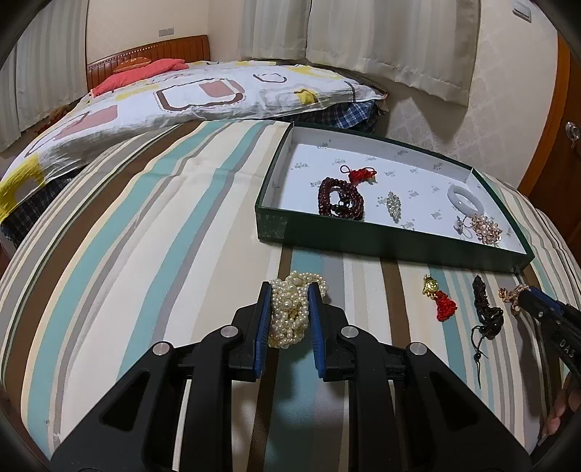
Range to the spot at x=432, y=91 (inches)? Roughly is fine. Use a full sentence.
The estimated depth of the spot at x=432, y=91 from the camera is 23 in.
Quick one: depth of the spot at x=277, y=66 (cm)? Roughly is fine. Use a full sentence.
The z-distance from the camera to the spot at x=277, y=66 is 85 cm.
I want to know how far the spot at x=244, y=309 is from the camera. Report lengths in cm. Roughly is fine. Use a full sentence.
In this image, the depth of the spot at x=244, y=309 is roughly 10 cm.
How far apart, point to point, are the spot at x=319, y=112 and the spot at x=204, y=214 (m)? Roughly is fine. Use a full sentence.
The straight-line distance between the spot at x=319, y=112 and the spot at x=204, y=214 is 0.68 m.
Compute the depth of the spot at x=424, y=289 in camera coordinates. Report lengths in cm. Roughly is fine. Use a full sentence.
The depth of the spot at x=424, y=289 is 15 cm.
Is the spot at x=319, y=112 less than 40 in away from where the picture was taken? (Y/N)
Y
